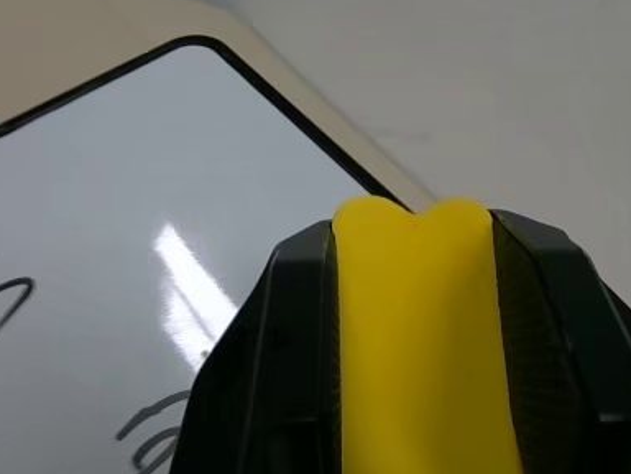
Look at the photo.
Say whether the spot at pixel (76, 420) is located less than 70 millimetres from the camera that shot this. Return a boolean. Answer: false
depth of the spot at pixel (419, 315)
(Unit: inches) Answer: Around 3.6 inches.
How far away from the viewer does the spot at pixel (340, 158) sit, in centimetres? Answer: Roughly 19.4 centimetres.
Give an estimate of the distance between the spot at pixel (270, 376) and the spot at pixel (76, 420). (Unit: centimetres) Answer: Around 10.4 centimetres, point to point.
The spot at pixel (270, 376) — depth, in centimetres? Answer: Somewhere near 6.7 centimetres.
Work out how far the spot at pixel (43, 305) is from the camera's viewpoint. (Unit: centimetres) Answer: It's roughly 16.8 centimetres from the lens.
